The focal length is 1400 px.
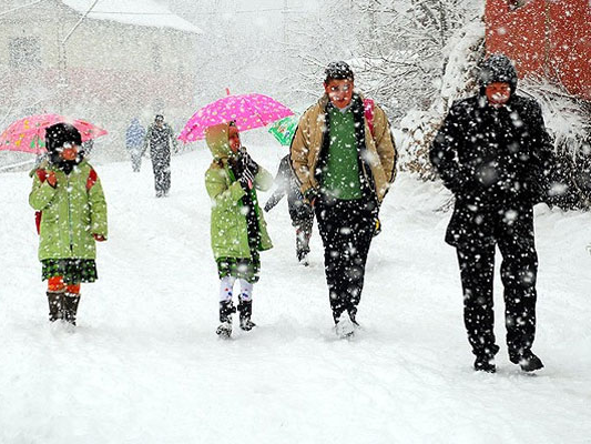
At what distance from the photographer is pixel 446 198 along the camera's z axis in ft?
90.8

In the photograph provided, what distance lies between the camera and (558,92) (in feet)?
63.2

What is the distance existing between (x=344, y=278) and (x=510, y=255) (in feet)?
7.83

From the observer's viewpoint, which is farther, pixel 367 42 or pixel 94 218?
pixel 367 42

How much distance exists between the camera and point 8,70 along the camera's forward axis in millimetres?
79443

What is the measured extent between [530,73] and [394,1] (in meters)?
10.9

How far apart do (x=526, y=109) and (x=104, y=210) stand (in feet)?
14.3

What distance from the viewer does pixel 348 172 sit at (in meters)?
10.6

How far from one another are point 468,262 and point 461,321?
3.63 m

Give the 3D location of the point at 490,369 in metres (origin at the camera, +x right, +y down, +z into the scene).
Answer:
(1.22, 0.92, 8.82)

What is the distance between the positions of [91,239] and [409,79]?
2017 centimetres

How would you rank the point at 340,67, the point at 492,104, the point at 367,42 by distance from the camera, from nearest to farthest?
the point at 492,104, the point at 340,67, the point at 367,42

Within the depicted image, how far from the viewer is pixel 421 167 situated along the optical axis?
87.7 feet

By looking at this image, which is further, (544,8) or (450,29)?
(450,29)

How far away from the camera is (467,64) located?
24445mm

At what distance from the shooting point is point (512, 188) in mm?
8604

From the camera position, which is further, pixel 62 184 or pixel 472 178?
pixel 62 184

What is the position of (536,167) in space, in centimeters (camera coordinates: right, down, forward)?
(147, -33, 858)

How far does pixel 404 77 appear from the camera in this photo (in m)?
31.0

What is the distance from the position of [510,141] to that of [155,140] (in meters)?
24.8

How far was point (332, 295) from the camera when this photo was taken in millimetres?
11026

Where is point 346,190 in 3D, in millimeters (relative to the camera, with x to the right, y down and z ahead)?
(386, -239, 10628)

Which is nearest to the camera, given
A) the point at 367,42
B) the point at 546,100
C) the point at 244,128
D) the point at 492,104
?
the point at 492,104
